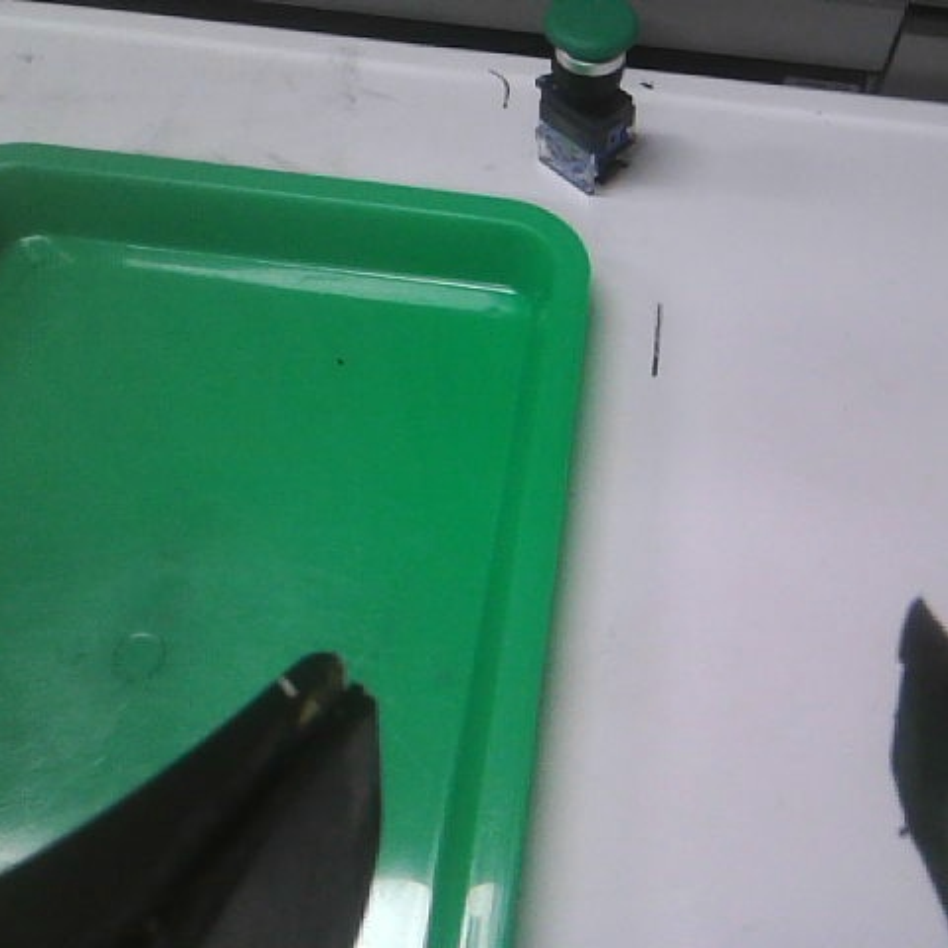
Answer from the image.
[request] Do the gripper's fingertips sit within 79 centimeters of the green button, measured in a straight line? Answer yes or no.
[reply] Yes
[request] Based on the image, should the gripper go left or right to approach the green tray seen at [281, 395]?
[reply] Left
